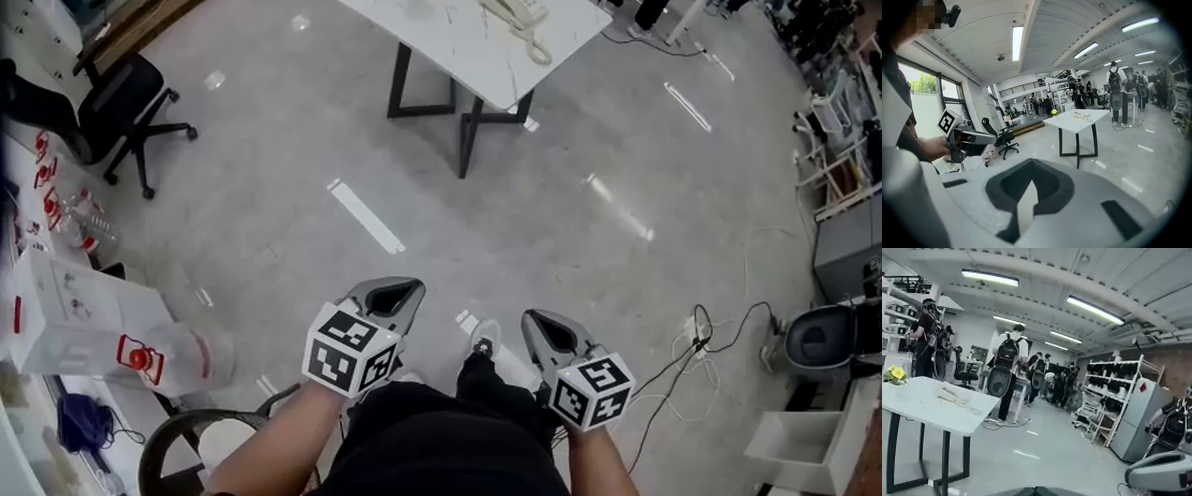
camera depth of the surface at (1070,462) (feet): 6.5
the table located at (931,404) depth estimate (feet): 2.4
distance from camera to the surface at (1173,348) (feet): 9.8
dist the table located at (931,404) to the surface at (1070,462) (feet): 6.3
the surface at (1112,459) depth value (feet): 7.9
